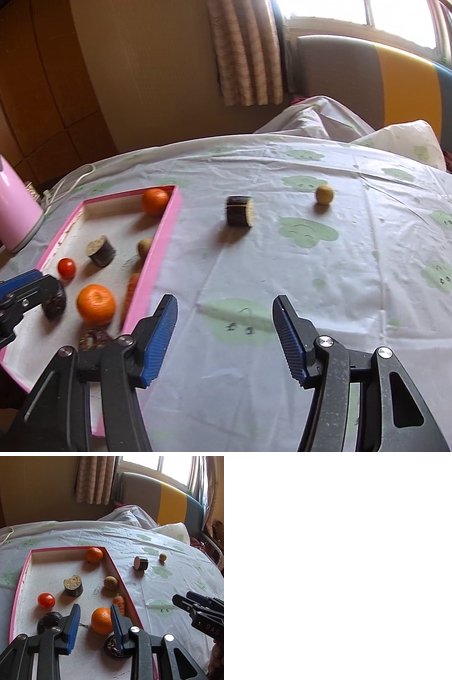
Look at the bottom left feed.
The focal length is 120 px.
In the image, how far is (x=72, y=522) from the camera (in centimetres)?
39.6

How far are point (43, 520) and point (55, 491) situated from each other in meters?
0.386

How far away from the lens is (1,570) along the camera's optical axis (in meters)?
0.196

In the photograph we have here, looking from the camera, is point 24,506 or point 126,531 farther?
point 24,506

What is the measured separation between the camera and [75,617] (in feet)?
0.294

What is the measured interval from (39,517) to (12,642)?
145.7 cm

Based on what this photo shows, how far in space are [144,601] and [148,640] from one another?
16.9cm

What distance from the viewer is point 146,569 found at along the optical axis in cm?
28.8

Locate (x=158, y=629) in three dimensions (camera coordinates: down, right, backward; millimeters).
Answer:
(111, 91, -183)

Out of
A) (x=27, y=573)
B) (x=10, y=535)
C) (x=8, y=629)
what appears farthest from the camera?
(x=10, y=535)

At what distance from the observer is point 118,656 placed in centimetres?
12.0

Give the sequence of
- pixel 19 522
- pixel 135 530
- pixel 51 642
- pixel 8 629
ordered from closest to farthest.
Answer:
pixel 51 642
pixel 8 629
pixel 135 530
pixel 19 522

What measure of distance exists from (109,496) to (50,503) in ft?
2.131

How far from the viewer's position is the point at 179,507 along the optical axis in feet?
3.236

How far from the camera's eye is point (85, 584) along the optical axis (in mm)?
224

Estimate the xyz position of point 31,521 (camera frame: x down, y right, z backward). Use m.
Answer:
(-0.607, -0.962, -1.097)

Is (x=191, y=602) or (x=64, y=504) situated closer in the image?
(x=191, y=602)

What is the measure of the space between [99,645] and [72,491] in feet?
4.204

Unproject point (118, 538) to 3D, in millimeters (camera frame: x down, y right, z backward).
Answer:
(-104, 24, -399)

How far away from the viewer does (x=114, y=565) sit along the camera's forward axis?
0.802 ft

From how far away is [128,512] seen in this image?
2.353ft

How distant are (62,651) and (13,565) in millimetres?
276
